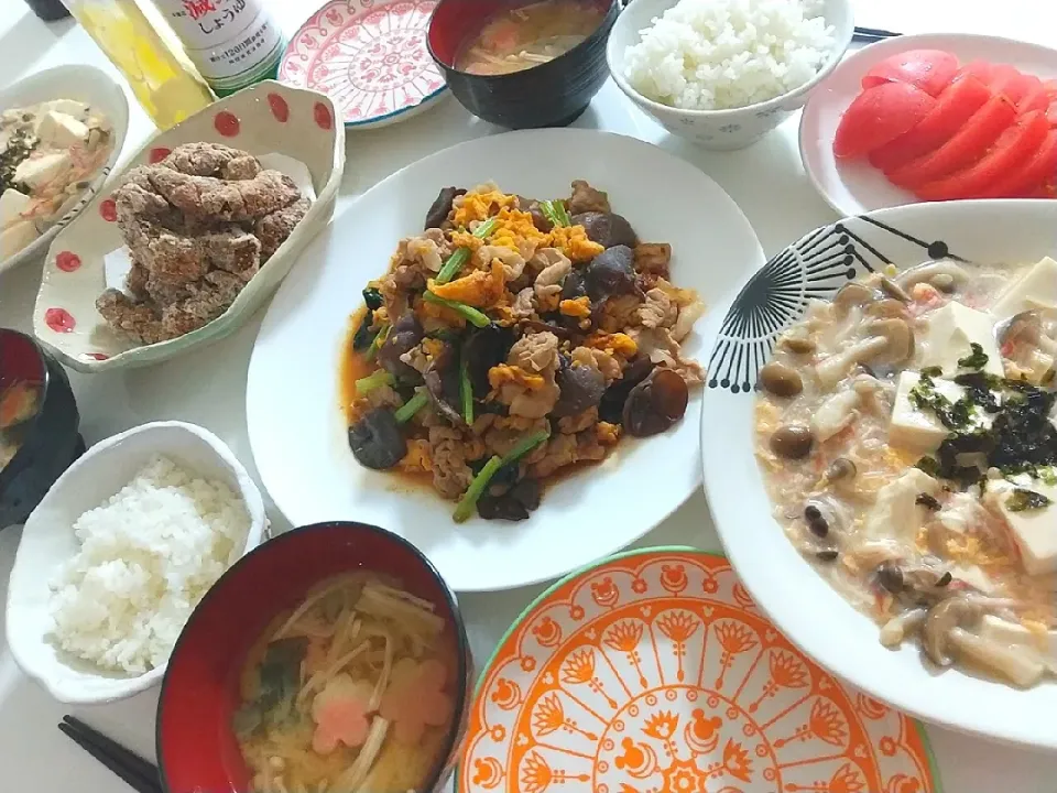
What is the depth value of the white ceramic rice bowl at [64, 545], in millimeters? 512 millimeters
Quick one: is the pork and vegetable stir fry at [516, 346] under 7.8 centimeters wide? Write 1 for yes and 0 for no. 0
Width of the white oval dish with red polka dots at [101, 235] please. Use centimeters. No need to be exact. 10 centimeters
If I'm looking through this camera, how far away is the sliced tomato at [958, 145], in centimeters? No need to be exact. 51 centimeters
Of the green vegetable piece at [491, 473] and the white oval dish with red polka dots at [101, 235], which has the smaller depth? the green vegetable piece
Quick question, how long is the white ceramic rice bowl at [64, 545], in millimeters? 127 millimeters
